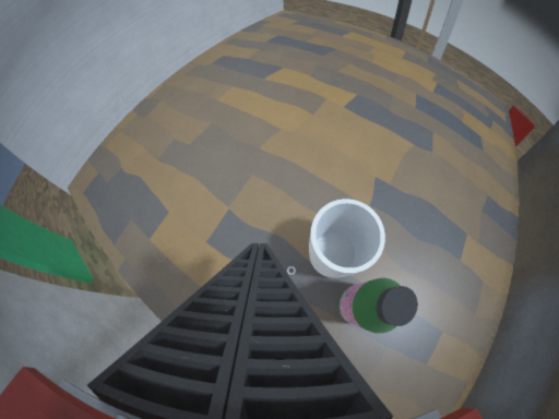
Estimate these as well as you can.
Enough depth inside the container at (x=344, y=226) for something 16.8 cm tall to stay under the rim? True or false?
false

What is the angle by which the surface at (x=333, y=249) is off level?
0°

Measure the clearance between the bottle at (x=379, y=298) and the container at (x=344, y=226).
1.2 cm

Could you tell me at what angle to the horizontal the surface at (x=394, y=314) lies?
0°

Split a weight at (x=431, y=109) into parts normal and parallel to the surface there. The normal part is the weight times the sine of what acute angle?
90°

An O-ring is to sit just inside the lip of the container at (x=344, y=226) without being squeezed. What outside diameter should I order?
6.1 cm

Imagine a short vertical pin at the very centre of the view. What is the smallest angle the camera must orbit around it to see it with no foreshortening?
67°

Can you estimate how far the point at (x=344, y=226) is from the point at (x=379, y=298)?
12.0 cm

